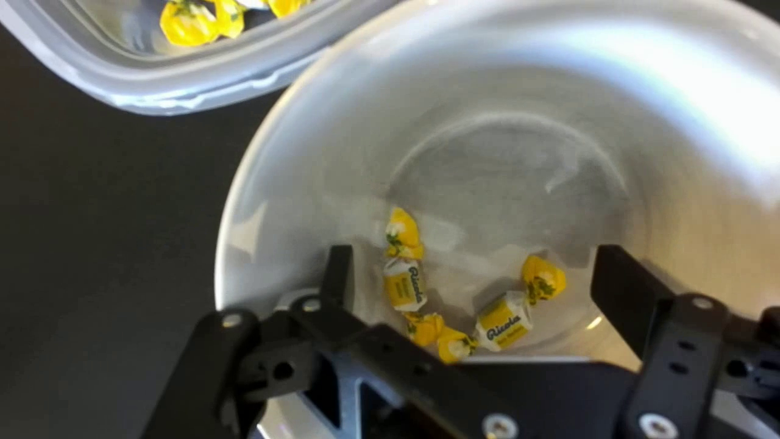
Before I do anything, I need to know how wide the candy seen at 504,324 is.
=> 0.018 m.
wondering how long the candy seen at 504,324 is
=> 0.025 m.
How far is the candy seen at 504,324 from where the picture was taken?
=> 0.179 m.
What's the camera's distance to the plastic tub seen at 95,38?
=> 0.144 m.
